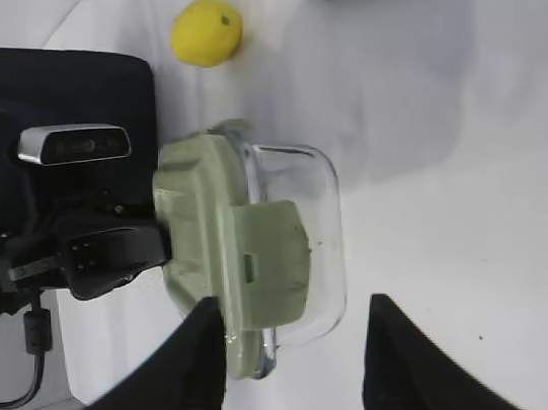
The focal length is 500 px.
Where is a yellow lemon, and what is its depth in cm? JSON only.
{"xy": [207, 31], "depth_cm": 39.8}
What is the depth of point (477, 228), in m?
0.270
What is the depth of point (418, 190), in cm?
29.7
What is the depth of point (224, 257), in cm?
18.8
